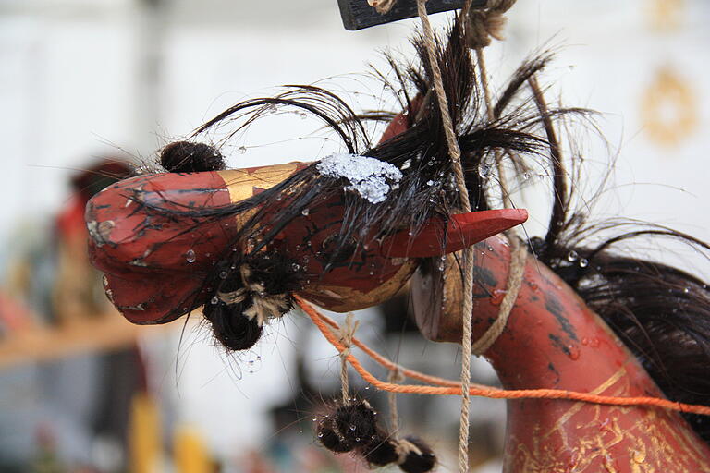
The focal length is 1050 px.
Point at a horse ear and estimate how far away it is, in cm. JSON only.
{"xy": [451, 233], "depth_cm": 33.5}
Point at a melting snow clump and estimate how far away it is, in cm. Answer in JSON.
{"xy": [361, 175], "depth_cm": 33.3}
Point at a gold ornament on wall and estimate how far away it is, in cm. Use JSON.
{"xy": [668, 108], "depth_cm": 139.0}
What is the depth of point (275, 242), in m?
0.335
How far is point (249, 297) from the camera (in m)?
0.332
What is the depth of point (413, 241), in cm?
33.7
